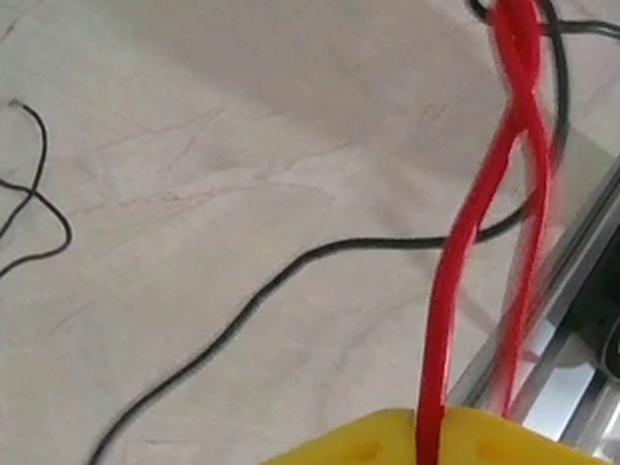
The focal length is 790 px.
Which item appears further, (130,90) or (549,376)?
(549,376)

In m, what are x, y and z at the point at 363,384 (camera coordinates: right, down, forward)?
(0.023, 0.063, 0.336)

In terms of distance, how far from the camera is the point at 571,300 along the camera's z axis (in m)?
0.397

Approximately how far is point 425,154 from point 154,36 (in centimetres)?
13.9

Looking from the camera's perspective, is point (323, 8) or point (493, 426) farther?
point (323, 8)

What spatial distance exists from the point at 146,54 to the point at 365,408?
0.176 metres

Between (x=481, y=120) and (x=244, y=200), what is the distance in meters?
0.145

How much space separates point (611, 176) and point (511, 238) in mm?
92

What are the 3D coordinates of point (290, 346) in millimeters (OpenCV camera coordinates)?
(-7, 46, 328)

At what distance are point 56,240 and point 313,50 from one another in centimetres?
15.1

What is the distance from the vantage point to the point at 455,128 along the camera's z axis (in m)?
0.401

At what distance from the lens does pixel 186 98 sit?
34.4 centimetres

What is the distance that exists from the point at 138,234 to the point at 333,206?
8.7 cm

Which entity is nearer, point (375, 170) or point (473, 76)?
point (375, 170)

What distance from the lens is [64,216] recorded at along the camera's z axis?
309 mm

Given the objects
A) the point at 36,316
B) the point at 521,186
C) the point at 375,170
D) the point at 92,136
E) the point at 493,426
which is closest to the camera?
the point at 493,426

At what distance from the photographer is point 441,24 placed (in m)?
0.420

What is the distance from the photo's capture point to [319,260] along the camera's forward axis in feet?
1.133

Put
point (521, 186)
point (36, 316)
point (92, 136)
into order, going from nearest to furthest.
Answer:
1. point (36, 316)
2. point (92, 136)
3. point (521, 186)

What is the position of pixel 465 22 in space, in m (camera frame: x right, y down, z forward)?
(0.088, -0.118, 0.429)

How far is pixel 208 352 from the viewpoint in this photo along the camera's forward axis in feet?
1.031

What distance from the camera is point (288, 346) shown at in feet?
1.077

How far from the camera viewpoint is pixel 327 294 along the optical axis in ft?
1.124
